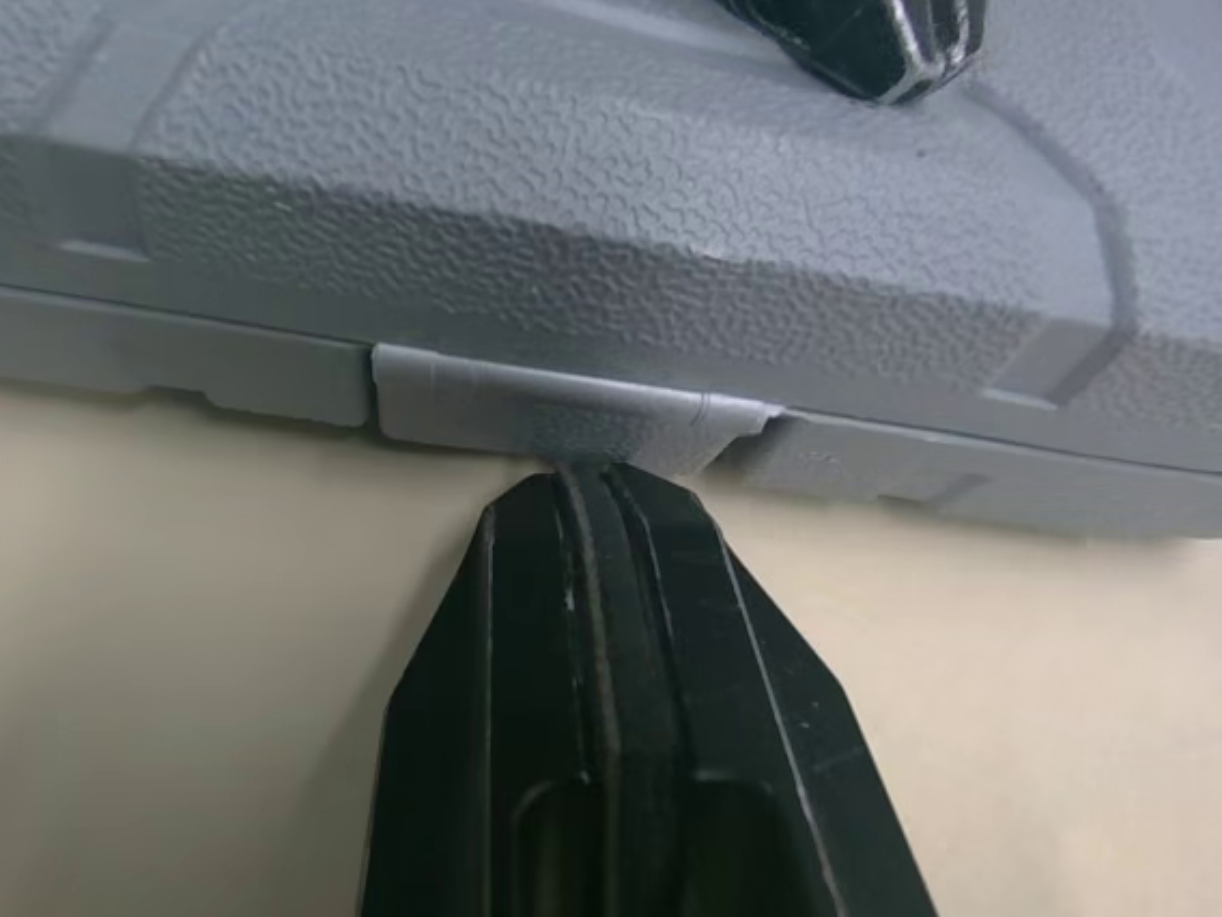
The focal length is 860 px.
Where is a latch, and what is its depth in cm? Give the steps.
Pixel: (564, 414)
Opposite edges: (374, 390), (727, 443)
Size in pixels = √((727 − 374)² + (443 − 390)²) = 357 px
Physical size ≈ 3.6 cm
Distance from the camera = focal length × physical size / size in pixels = 860 × 3.6 / 357 = 8.7 cm
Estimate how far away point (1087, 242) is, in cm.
7.7
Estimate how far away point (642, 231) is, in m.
0.07
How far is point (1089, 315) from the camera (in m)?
0.07
